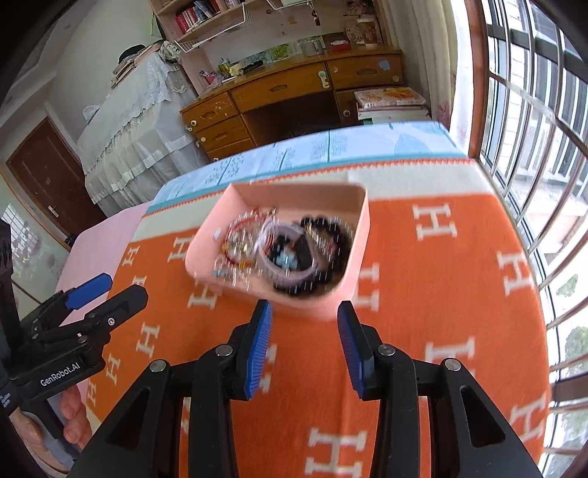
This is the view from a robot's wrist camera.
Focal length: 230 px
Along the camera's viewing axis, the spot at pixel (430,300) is 17.0 cm out.
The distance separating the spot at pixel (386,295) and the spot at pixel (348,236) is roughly 6.8 cm.
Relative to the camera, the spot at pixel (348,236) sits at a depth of 21.8 cm.
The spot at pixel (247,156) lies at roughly 41.6 cm from the camera.
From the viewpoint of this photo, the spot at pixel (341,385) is 15.5 cm away.
